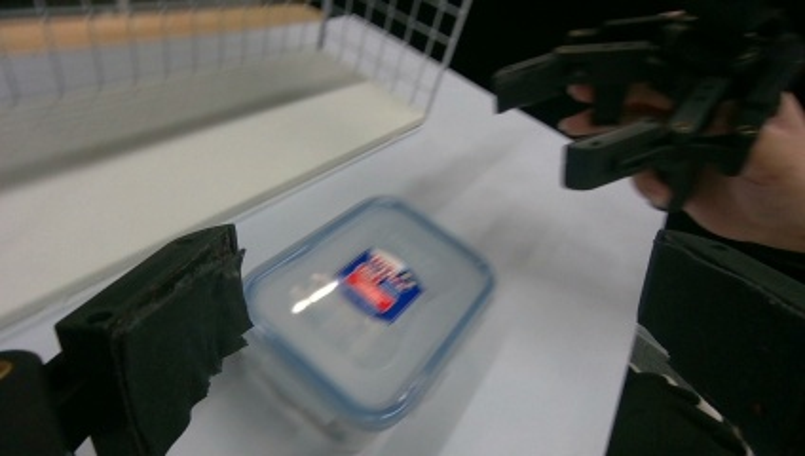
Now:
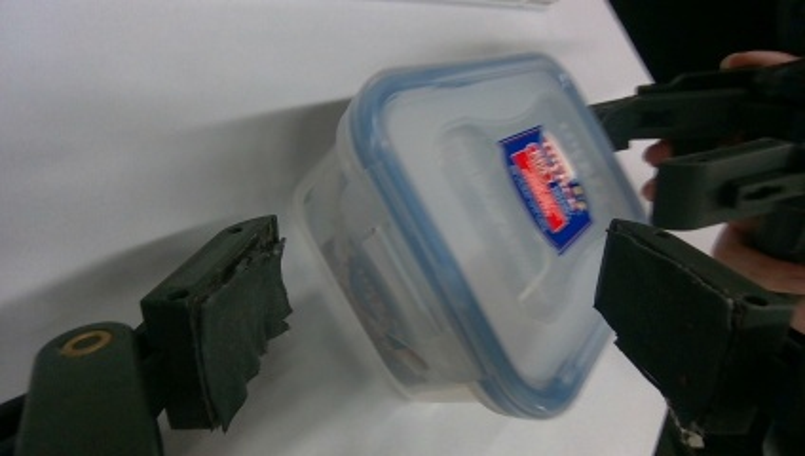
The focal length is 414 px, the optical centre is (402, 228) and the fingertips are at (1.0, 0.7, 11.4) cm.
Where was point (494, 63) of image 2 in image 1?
[332, 226]
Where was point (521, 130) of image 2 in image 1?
[351, 259]
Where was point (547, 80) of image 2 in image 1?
[379, 212]
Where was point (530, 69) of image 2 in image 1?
[364, 213]
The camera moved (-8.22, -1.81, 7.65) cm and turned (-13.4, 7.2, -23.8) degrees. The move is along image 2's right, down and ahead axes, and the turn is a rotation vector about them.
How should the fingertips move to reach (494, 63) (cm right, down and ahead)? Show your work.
In image 1: (332, 226)
Lens distortion: small
Corrected for the turn = (332, 226) rotated by (13.4, -7.2, 23.8) degrees = (303, 87)
Disparity in x = 303 − 494 = -191 px
Pixels from centre = 303 − 402 = -99 px
Depth = (focal length × move right − pixels from centre × move ahead) / disparity = (414 × (-8.22) − (-99) × 7.65) / (-191) = (-3403.08 − (-757.35)) / (-191) = -2645.73 / (-191) = 13.9 cm
Right of the camera = (x − centre x) × depth / focal length = (494 − 402) × 13.9 / 414 = 3.1 cm
Down from the camera = (y − centre y) × depth / focal length = (63 − 228) × 13.9 / 414 = -5.5 cm
Offset = (right, down, depth) − fingertips = (3.1, -5.5, 13.9) − (1.0, 0.7, 11.4) = (2.1, -6.2, 2.5) cm
Would the fingertips close on that exact spot? no
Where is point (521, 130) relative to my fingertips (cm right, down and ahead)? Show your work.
In image 1: (351, 259)
Lens distortion: small
Corrected for the turn = (351, 259) rotated by (13.4, -7.2, 23.8) degrees = (309, 128)
Disparity in x = 309 − 521 = -212 px
Pixels from centre = 309 − 402 = -93 px
Depth = (focal length × move right − pixels from centre × move ahead) / disparity = (414 × (-8.22) − (-93) × 7.65) / (-212) = (-3403.08 − (-711.45)) / (-212) = -2691.63 / (-212) = 12.7 cm
Right of the camera = (x − centre x) × depth / focal length = (521 − 402) × 12.7 / 414 = 3.7 cm
Down from the camera = (y − centre y) × depth / focal length = (130 − 228) × 12.7 / 414 = -3.0 cm
Offset = (right, down, depth) − fingertips = (3.7, -3.0, 12.7) − (1.0, 0.7, 11.4) = (2.7, -3.7, 1.3) cm
Would the fingertips close on that exact spot? no
